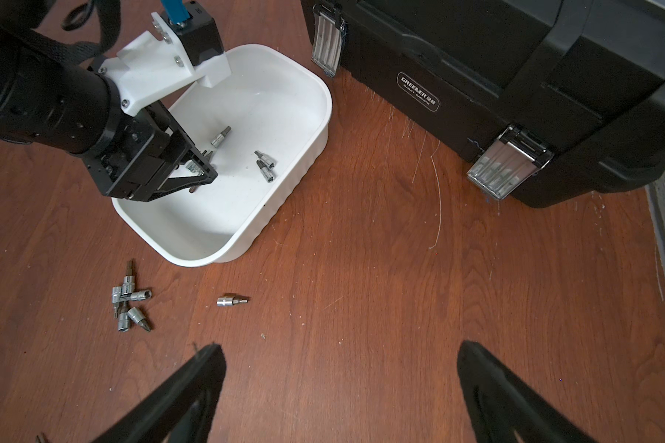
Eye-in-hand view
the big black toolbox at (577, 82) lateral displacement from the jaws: Right: 0.162 m
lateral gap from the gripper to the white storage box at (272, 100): Left: 0.107 m
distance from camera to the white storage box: 0.358 m
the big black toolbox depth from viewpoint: 0.175 m
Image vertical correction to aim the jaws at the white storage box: Up
